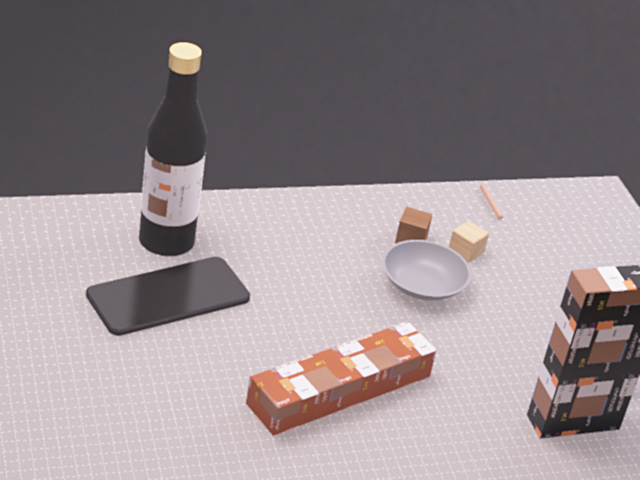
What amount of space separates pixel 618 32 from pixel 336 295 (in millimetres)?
2393

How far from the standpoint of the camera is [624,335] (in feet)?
4.462

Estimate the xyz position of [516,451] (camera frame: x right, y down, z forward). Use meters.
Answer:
(0.185, 0.199, 1.401)

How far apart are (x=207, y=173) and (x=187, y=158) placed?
1.521 meters

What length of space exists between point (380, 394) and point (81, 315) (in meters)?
0.304

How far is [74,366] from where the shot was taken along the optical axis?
1.408 meters

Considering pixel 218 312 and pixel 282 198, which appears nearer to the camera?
pixel 218 312

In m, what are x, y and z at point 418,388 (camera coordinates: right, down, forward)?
(0.096, 0.145, 1.452)

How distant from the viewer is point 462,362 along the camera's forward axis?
1492 mm

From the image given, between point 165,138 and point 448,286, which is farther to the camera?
point 448,286

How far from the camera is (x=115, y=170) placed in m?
2.970

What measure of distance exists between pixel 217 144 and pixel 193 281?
159.5 cm

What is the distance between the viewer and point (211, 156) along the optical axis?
3057 millimetres

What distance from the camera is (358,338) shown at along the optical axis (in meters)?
1.442

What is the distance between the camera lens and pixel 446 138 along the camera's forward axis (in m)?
3.239

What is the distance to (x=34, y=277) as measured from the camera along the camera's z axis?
1.504 m

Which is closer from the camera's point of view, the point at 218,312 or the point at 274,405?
the point at 274,405
